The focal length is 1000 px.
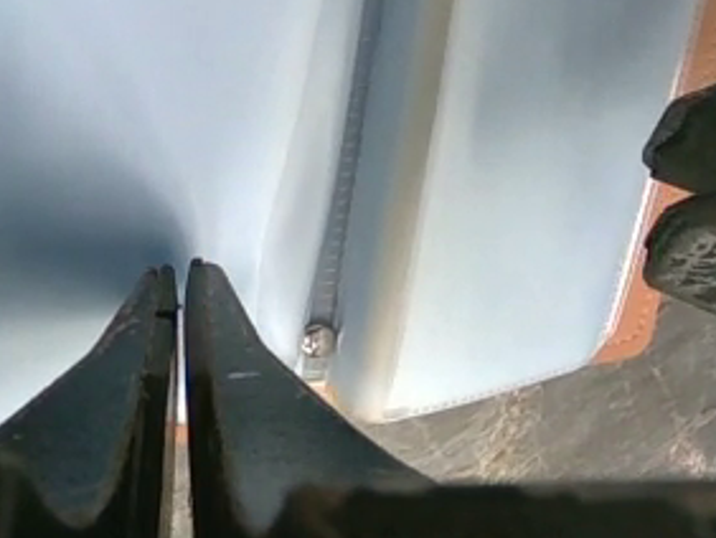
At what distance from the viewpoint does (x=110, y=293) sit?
0.466 feet

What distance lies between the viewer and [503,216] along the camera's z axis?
0.170 m

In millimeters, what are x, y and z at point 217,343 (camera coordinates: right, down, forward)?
(-16, 8, 111)

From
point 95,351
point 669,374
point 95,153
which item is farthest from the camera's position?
point 669,374

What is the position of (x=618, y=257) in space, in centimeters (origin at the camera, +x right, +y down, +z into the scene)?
(4.7, -0.3, 19.4)

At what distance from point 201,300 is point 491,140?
2.27 inches

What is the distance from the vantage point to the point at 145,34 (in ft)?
0.410

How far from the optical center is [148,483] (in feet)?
0.260

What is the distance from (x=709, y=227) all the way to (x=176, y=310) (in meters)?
0.068

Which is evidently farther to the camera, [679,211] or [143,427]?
[679,211]

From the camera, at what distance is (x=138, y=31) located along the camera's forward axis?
0.407 feet

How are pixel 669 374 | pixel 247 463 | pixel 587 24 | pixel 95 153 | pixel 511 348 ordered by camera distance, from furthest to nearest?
1. pixel 669 374
2. pixel 511 348
3. pixel 587 24
4. pixel 95 153
5. pixel 247 463

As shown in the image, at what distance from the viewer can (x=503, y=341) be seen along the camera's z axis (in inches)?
7.24

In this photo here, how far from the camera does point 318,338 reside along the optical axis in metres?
0.168

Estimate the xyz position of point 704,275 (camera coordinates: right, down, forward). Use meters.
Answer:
(0.044, 0.000, 0.138)

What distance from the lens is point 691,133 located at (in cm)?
15.5

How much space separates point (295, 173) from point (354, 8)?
2.6 cm

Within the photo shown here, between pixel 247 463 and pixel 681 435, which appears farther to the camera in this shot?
pixel 681 435

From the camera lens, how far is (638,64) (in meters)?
0.175

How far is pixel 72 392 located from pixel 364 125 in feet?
0.241

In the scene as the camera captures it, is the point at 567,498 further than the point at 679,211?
No

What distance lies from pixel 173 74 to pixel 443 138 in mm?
45

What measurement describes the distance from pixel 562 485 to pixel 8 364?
11.7cm
